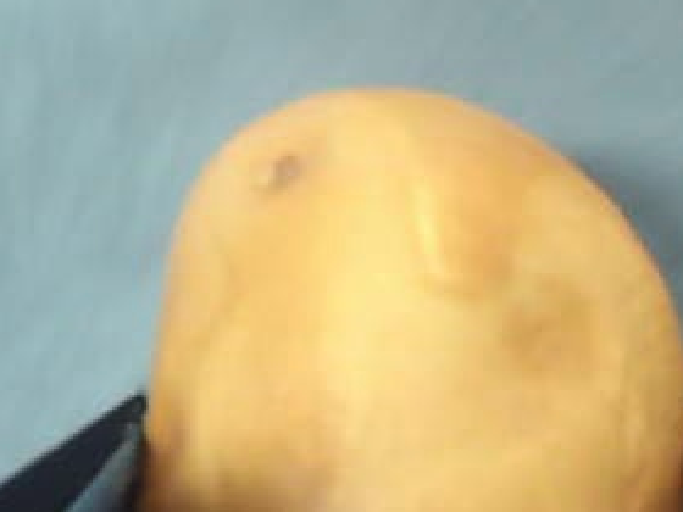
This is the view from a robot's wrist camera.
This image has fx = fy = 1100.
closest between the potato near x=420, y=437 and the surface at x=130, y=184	potato near x=420, y=437
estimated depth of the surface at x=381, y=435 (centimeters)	9.6
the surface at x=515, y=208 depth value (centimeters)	10.9
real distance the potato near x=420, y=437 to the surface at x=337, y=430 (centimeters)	0.7
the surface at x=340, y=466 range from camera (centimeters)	9.5
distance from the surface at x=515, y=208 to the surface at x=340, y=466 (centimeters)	3.2
